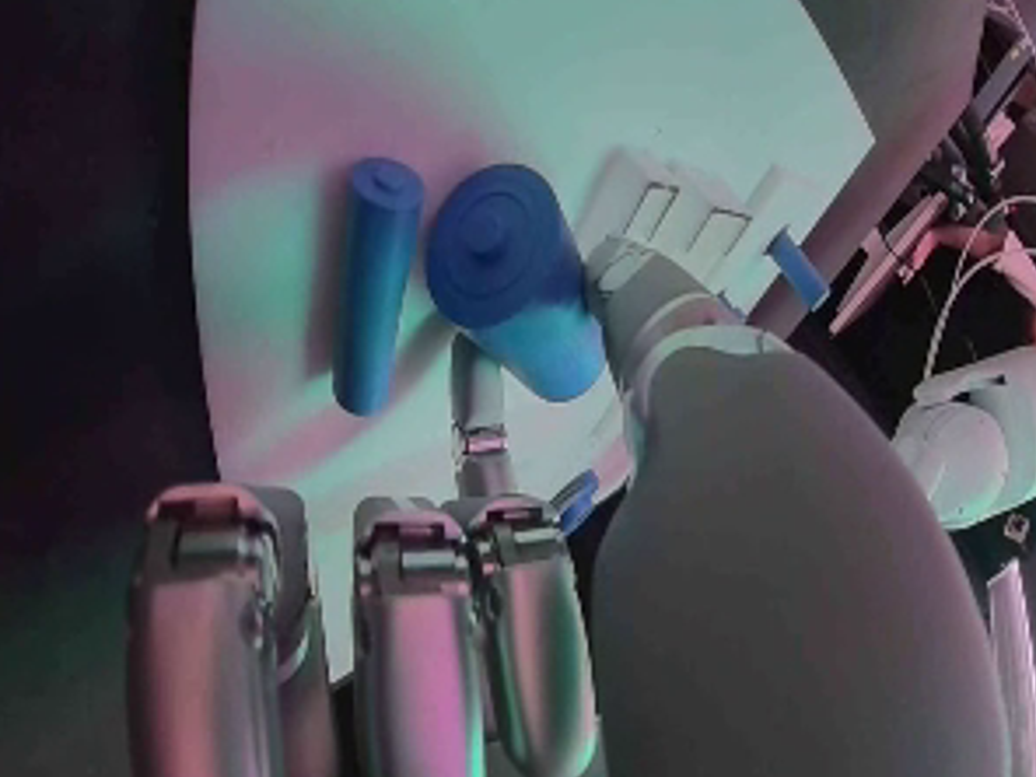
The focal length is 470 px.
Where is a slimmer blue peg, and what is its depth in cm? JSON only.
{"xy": [376, 281], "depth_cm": 8.4}
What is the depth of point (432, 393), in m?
0.150
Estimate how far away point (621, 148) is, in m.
0.128
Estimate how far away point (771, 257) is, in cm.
28.0
